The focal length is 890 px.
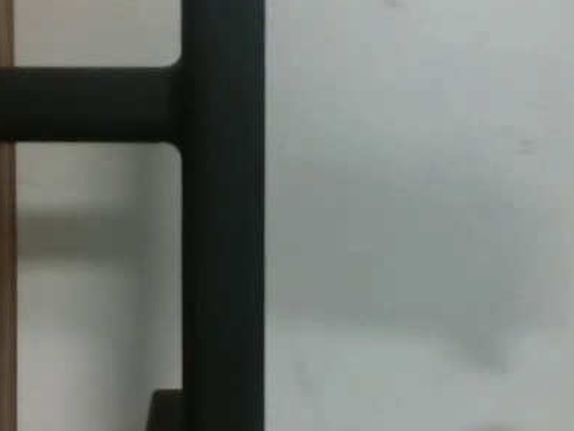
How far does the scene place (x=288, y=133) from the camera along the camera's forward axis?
24.0 centimetres

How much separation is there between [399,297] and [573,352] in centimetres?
4.9

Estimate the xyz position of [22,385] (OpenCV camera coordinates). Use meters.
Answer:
(-0.070, 0.045, 0.232)

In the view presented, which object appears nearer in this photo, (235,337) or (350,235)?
(235,337)

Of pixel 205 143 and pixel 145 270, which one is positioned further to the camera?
pixel 145 270

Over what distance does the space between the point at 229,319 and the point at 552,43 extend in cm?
15.5

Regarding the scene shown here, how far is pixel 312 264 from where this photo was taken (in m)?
0.239

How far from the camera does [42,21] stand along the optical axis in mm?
235

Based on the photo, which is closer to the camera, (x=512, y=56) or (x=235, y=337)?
(x=235, y=337)

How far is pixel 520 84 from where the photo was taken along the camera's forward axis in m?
0.245

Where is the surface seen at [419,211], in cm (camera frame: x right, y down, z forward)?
(3.5, -0.1, 24.2)

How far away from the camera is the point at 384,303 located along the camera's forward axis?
0.788 ft

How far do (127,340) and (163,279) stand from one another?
1.9 cm

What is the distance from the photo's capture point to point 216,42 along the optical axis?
0.125 meters

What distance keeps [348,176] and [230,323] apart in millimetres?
119

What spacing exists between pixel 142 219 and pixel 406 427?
0.090m

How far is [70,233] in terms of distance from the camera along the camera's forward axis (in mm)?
234

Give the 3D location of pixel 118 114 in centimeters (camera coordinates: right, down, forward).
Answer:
(-2.5, -1.5, 13.1)

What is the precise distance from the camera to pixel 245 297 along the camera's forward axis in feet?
0.417

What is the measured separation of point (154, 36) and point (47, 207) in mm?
53

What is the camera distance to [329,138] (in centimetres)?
24.0
